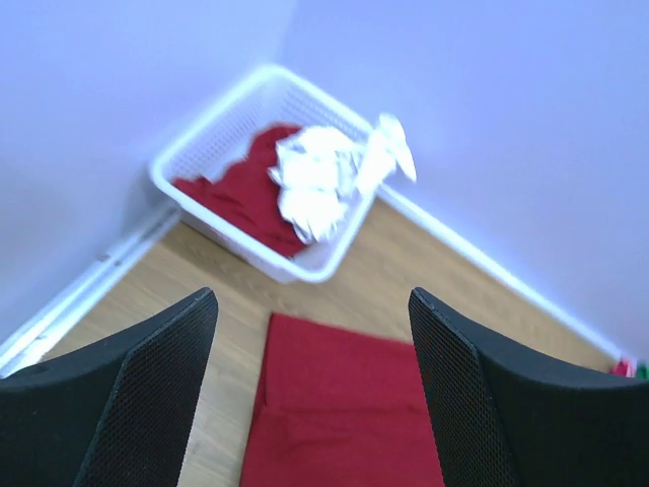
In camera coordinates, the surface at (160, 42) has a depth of 389 millimeters.
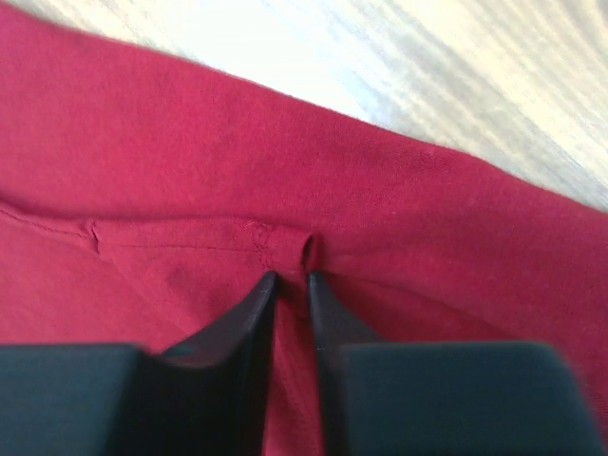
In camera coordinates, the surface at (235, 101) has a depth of 150 millimeters.
